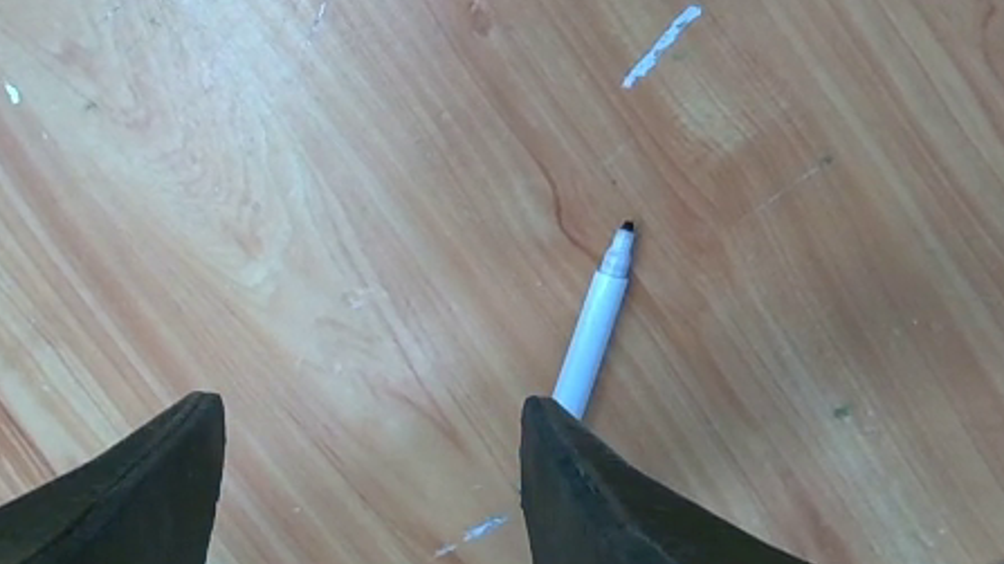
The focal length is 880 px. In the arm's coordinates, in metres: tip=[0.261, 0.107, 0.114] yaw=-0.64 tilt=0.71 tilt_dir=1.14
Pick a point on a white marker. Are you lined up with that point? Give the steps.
White marker: at (609, 282)
Going straight down, the gripper lands at: (446, 310)
Gap right in the picture ~ 0.044 m
Gap up in the picture ~ 0.011 m
Picture right, in the arm's axes = (cos(yaw), sin(yaw)) = (cos(-0.64), sin(-0.64)) = (0.802, -0.597)
Picture up, in the arm's axes = (-sin(yaw), cos(yaw)) = (0.597, 0.802)
Move = gap right * picture right + gap up * picture up = 0.044 * (0.802, -0.597) + 0.011 * (0.597, 0.802) = (0.042, -0.017) m
Goal = tip + move = (0.261, 0.107) + (0.042, -0.017) = (0.303, 0.090) m
Length of the move = sqrt(0.042**2 + (-0.017)**2) = 0.045 m
Lined up (within 0.02 m)? 0.045 >= 0.02, so no
